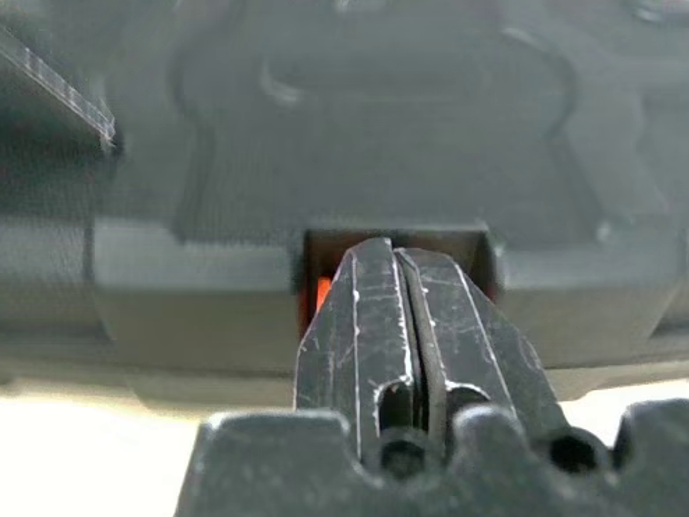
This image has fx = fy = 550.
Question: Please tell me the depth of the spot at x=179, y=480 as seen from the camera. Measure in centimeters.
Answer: 12.9

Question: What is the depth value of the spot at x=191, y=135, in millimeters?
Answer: 122

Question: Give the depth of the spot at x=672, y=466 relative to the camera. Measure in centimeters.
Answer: 4.8

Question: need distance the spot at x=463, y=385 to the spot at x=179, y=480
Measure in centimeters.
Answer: 9.3

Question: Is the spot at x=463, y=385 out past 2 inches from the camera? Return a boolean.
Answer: true

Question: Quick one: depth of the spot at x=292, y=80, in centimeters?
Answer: 14.0

